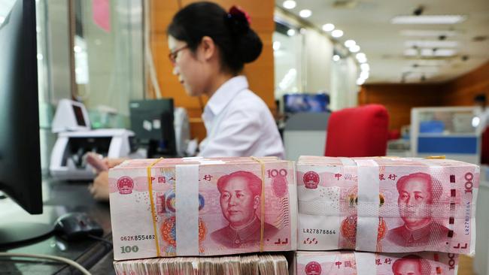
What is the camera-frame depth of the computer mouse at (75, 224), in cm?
70.6
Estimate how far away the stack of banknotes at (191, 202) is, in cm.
44.2
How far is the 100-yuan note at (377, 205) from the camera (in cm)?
44.9
